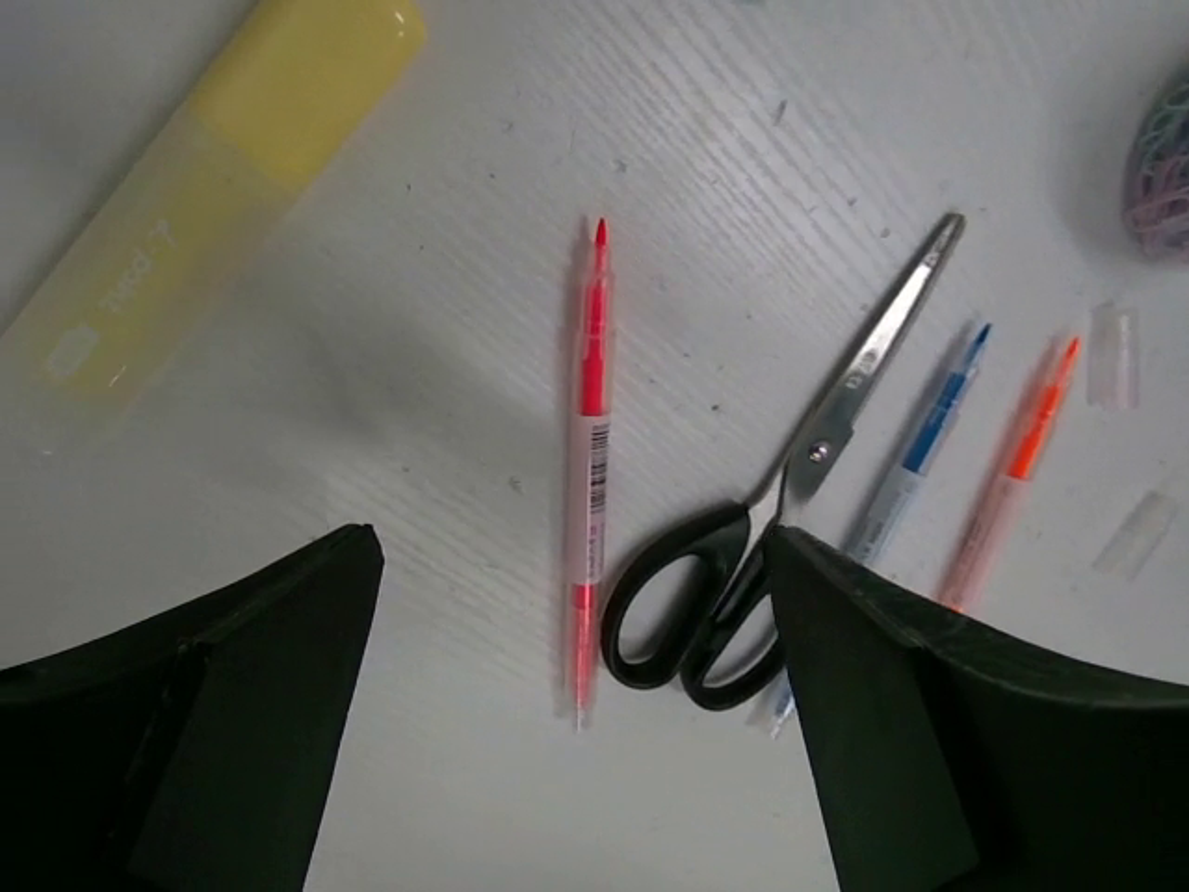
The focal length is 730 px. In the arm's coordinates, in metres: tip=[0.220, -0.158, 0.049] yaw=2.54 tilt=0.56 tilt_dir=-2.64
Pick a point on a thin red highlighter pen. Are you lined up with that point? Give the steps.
Thin red highlighter pen: pixel (597, 333)
Spot straight below the gripper: (533, 462)
Error right in the image ≈ 0.015 m
Error up in the image ≈ 0.033 m
Image right, in the arm's axes = (cos(yaw), sin(yaw)) = (cos(2.54), sin(2.54)) = (-0.824, 0.566)
Image up, in the arm's axes = (-sin(yaw), cos(yaw)) = (-0.566, -0.824)
Move = error right · image right + error up · image up = 0.015 · (-0.824, 0.566) + 0.033 · (-0.566, -0.824) = (-0.031, -0.019) m
Goal = tip + move = (0.220, -0.158) + (-0.031, -0.019) = (0.189, -0.177) m
Length of the move = √((-0.031)² + (-0.019)²) = 0.036 m
Lined up (within 0.02 m)? 0.036 ≥ 0.02, so no
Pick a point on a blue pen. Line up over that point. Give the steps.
Blue pen: pixel (905, 478)
Spot straight below the gripper: (533, 462)
Error right in the image ≈ 0.111 m
Error up in the image ≈ -0.017 m
Image right, in the arm's axes = (cos(yaw), sin(yaw)) = (cos(2.54), sin(2.54)) = (-0.824, 0.566)
Image up, in the arm's axes = (-sin(yaw), cos(yaw)) = (-0.566, -0.824)
Move = error right · image right + error up · image up = 0.111 · (-0.824, 0.566) + (-0.017) · (-0.566, -0.824) = (-0.082, 0.077) m
Goal = tip + move = (0.220, -0.158) + (-0.082, 0.077) = (0.138, -0.081) m
Length of the move = √((-0.082)² + 0.077²) = 0.112 m
Lined up before moving (within 0.02 m)? 0.112 ≥ 0.02, so no
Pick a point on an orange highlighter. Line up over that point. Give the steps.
Orange highlighter: pixel (1000, 502)
Spot straight below the gripper: (533, 462)
Error right in the image ≈ 0.152 m
Error up in the image ≈ -0.032 m
Image right, in the arm's axes = (cos(yaw), sin(yaw)) = (cos(2.54), sin(2.54)) = (-0.824, 0.566)
Image up, in the arm's axes = (-sin(yaw), cos(yaw)) = (-0.566, -0.824)
Move = error right · image right + error up · image up = 0.152 · (-0.824, 0.566) + (-0.032) · (-0.566, -0.824) = (-0.107, 0.112) m
Goal = tip + move = (0.220, -0.158) + (-0.107, 0.112) = (0.113, -0.046) m
Length of the move = √((-0.107)² + 0.112²) = 0.155 m
Lined up before moving (within 0.02 m)? 0.155 ≥ 0.02, so no
